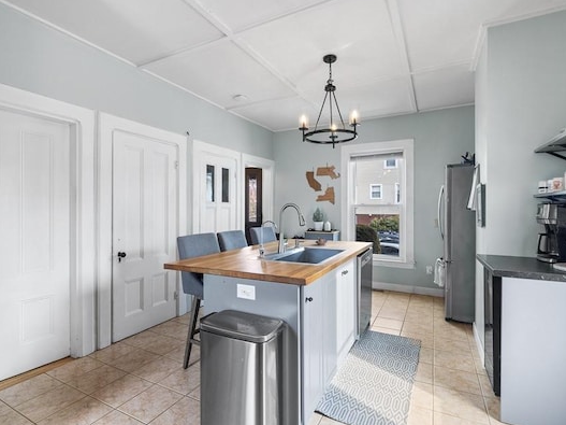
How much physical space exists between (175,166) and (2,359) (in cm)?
221

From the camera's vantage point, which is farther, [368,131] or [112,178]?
[368,131]

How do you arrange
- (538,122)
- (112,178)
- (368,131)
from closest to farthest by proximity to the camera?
(538,122) → (112,178) → (368,131)

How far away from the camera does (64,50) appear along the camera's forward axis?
8.04 feet

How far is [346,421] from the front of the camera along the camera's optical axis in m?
1.80

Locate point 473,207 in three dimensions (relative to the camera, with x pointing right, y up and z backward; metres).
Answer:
(1.81, 0.05, -2.78)

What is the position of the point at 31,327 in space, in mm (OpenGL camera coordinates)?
(-1990, -910, -2395)

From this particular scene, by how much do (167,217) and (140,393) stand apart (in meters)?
1.81

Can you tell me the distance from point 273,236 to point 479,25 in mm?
2852

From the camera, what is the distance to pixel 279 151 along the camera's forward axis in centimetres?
549

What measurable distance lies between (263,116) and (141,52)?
2.16 m

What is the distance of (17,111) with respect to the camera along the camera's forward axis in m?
2.23

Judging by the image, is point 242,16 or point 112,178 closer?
point 242,16

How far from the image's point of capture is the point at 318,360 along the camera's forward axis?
1.86 m

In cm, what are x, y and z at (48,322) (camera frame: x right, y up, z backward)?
(-194, -91, -250)

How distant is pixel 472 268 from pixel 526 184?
53.2 inches

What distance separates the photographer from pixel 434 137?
13.9 feet

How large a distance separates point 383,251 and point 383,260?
196 mm

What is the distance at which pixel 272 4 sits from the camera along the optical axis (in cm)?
208

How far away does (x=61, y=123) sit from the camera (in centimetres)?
255

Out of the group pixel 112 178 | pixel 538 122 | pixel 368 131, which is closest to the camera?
pixel 538 122

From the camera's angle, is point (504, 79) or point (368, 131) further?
point (368, 131)

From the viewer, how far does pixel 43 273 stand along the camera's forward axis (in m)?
2.45
